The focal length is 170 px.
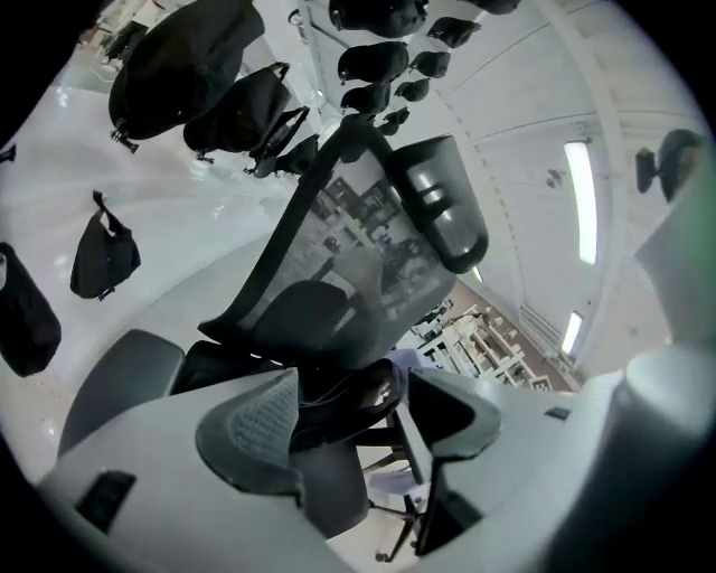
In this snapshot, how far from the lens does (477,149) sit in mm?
1747

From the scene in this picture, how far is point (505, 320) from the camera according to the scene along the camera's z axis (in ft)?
11.731

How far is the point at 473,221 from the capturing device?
1.219 ft

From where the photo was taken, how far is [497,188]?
1.980 meters

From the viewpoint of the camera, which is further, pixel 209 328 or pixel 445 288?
pixel 445 288

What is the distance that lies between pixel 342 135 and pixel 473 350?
4.866 metres

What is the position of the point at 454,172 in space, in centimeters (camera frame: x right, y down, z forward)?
(21.1, -24.8, 29.4)

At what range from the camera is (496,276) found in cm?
367.7

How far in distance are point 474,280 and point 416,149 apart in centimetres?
577.9

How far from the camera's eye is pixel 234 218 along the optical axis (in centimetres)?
97.1

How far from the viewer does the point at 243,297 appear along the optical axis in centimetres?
26.6

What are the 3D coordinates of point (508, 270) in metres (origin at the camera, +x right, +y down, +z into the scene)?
(3.412, -0.384, 3.054)

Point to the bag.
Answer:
(335, 404)

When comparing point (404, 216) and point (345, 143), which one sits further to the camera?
point (404, 216)

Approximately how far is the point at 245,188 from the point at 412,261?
2.278 feet

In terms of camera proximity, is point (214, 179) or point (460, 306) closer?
point (214, 179)

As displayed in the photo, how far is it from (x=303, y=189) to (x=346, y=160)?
8.9 centimetres

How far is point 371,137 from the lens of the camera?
244 millimetres
